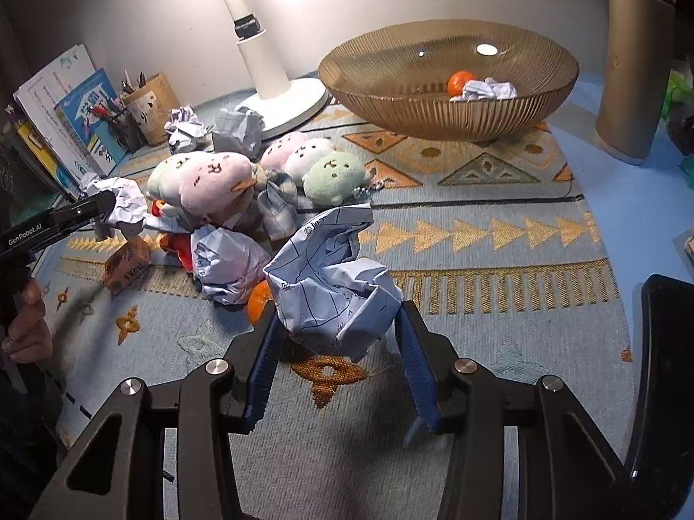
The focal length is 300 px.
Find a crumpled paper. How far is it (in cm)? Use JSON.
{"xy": [334, 291], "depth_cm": 11.2}
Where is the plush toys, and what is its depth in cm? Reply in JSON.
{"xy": [318, 168], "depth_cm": 23.5}
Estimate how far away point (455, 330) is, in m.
0.154
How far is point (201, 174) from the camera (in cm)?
17.8
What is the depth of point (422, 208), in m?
0.218
